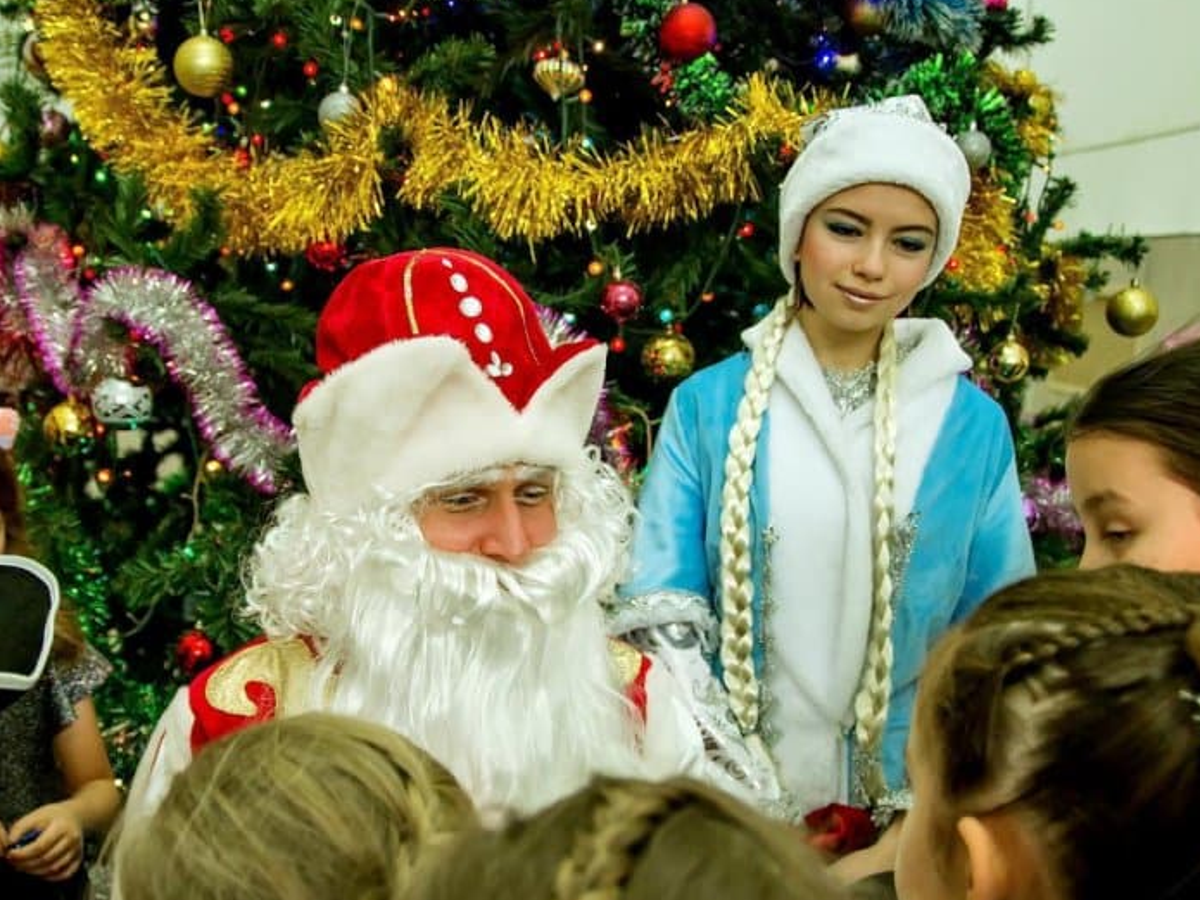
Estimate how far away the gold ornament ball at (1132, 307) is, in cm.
328.3
